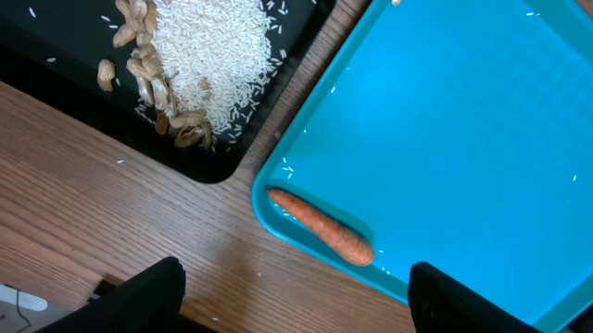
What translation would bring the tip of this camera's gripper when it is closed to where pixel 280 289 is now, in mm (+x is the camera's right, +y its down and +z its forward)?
(-19, 105, 245)

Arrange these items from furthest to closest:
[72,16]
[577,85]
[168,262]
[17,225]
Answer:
[17,225]
[577,85]
[72,16]
[168,262]

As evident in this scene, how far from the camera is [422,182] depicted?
0.298 metres

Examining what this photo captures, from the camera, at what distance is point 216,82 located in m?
0.249

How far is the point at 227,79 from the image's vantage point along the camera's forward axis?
250mm

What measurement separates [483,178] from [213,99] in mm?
270

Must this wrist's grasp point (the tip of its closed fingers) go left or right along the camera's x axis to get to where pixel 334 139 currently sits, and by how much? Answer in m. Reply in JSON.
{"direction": "right", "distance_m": 0.034}

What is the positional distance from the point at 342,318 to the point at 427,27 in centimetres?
32.4

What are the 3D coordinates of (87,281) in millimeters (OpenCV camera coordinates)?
(-227, 123, 321)

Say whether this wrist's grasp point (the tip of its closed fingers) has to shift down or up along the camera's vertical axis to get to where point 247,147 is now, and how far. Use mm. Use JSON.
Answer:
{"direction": "up", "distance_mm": 50}

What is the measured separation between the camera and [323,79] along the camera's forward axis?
249 mm

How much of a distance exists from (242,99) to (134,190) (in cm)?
13.8

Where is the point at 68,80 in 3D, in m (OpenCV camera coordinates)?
(-0.190, -0.072, 0.246)

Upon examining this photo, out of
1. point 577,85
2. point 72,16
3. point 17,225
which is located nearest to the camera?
point 72,16

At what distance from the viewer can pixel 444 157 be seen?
0.289m

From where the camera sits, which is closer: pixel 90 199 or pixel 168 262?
pixel 168 262

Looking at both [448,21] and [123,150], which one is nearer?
[448,21]

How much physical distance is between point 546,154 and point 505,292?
0.176 metres

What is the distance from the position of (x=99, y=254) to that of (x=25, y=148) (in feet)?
0.402

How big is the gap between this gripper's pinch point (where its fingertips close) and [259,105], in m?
0.188

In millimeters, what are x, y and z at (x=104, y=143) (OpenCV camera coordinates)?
(-175, -21, 269)

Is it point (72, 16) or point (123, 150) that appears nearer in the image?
point (72, 16)

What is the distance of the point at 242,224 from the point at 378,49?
0.208m

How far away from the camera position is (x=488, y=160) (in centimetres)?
29.3

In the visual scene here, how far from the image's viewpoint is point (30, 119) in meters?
0.258

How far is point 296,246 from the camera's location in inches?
11.78

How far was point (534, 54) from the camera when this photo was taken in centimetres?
25.9
